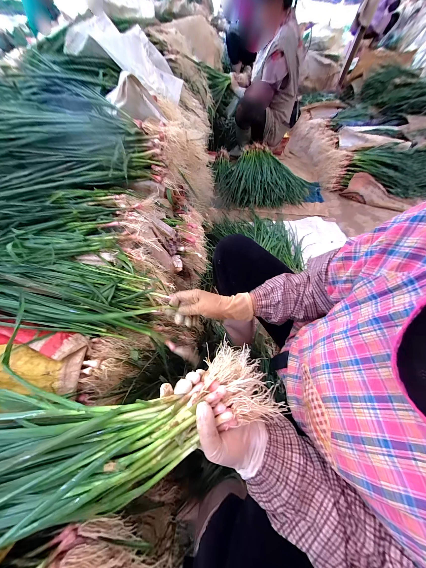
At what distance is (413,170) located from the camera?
50.00 inches

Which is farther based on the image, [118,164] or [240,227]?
[240,227]

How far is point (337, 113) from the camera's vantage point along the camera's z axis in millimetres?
1531

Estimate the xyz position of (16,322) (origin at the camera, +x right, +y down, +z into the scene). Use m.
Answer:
(-0.386, 0.075, 0.357)

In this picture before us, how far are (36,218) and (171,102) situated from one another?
566 millimetres

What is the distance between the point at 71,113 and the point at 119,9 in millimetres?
578

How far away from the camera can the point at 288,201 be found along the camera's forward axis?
1.214m

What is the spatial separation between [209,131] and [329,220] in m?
0.902

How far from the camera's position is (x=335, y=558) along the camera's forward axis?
8.17 inches

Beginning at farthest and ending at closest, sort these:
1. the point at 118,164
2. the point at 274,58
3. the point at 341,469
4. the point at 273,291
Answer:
the point at 274,58 → the point at 118,164 → the point at 273,291 → the point at 341,469

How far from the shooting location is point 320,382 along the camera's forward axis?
0.840ft

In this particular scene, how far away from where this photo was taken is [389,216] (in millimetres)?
1217

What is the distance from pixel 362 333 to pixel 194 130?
34.10 inches

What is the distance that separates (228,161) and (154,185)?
1.177 meters

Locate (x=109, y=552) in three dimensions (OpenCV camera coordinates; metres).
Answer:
(-0.148, 0.383, 0.259)

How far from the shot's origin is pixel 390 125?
144.0 cm

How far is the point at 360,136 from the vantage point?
1.319 m

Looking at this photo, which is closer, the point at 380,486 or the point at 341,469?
the point at 380,486

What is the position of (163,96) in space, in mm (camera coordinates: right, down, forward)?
(-171, -644, 625)

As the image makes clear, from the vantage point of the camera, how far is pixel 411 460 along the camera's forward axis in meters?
0.165

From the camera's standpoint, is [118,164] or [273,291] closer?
[273,291]

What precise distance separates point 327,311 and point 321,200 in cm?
122.2

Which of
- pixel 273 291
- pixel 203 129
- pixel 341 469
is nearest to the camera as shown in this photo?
pixel 341 469
